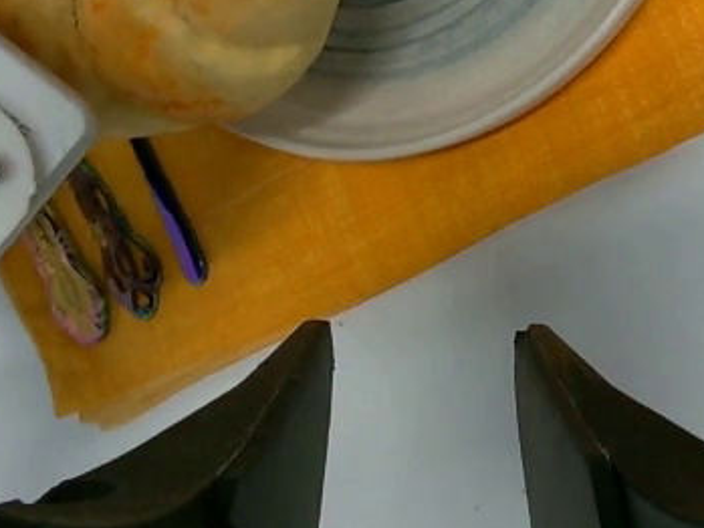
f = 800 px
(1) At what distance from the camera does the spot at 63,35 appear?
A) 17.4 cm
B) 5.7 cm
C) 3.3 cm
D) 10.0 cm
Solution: A
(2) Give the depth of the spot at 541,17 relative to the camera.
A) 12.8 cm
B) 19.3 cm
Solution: B
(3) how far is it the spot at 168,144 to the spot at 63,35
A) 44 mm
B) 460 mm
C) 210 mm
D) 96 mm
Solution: D
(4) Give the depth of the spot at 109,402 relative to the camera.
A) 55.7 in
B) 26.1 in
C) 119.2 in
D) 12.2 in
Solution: D
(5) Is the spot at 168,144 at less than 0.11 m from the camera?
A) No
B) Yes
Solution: A
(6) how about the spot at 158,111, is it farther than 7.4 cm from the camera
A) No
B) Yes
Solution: B
